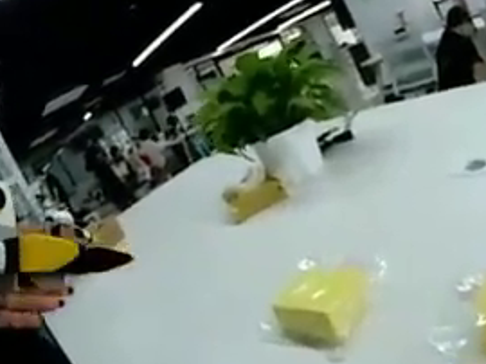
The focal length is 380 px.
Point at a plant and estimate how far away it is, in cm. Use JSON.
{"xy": [279, 92], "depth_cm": 79.9}
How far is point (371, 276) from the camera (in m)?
0.43
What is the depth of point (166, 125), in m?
5.42
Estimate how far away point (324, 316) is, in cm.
36.1
